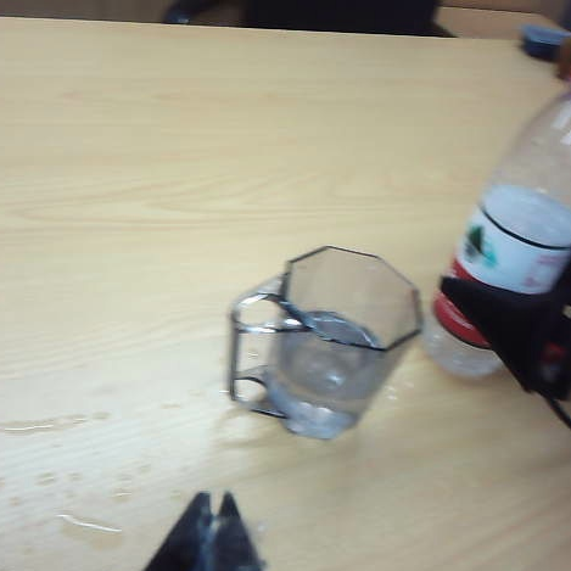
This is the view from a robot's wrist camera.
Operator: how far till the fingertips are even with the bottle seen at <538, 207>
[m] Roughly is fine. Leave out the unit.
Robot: 0.25
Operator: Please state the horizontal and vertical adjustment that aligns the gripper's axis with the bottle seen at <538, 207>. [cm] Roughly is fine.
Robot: 17 to the right, 4 down
